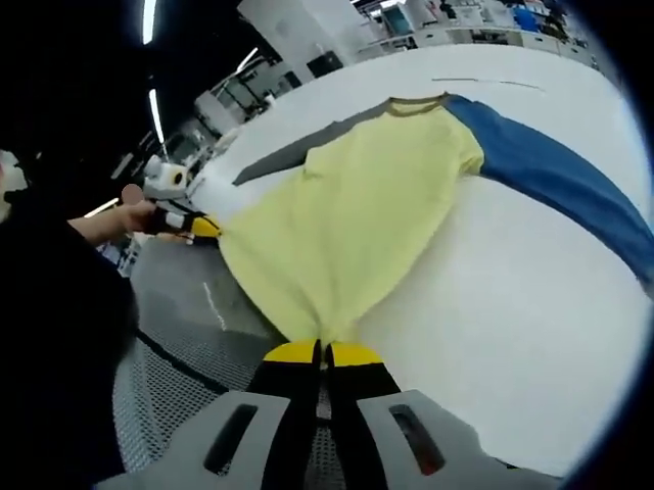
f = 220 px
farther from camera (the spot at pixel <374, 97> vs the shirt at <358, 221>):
The spot at pixel <374, 97>.
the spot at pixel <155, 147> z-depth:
4.065 m.
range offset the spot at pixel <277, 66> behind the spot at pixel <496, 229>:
2.541 m.
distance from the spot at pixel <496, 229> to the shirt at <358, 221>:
0.132 m.
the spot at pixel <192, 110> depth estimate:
4.045 m.
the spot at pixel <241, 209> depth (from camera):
0.446 m.
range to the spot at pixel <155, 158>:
0.280 m.
